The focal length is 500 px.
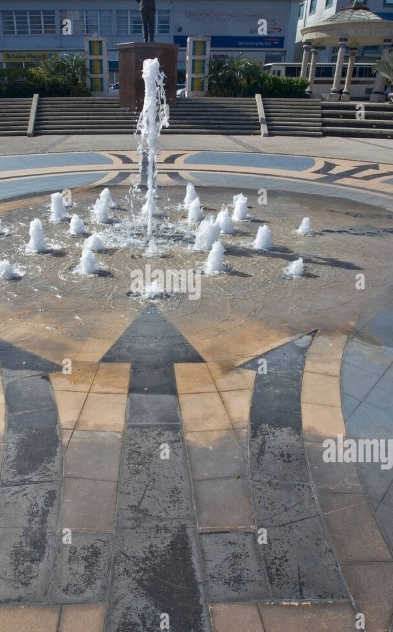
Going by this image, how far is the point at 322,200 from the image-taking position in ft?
48.0

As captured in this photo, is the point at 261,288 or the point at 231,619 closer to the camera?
the point at 231,619

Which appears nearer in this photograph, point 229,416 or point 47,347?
point 229,416

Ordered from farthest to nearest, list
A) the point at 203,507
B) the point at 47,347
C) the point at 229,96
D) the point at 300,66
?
1. the point at 300,66
2. the point at 229,96
3. the point at 47,347
4. the point at 203,507

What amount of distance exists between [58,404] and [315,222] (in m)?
8.96

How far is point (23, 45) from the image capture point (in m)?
54.0

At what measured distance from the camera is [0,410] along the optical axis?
17.2ft

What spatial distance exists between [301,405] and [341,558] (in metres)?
1.85

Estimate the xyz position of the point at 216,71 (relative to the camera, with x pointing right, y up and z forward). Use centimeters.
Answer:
(128, 1570, 3190)

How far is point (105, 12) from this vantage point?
53232mm

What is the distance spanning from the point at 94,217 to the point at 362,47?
175ft

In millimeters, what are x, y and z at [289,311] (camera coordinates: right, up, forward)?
(1426, 65, 7730)

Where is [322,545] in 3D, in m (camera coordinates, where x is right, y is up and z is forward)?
(0.99, -1.81, 3.99)

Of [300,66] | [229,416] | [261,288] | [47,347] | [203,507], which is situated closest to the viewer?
[203,507]

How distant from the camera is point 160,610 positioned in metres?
3.44

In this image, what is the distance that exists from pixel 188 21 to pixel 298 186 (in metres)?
47.2

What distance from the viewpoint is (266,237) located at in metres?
10.3

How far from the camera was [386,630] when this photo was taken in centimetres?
344

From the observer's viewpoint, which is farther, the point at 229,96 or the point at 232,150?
the point at 229,96

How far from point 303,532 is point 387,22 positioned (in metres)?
35.3

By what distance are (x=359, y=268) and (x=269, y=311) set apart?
283 cm

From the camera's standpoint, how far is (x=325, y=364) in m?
6.32

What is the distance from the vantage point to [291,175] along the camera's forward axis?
17.8 m
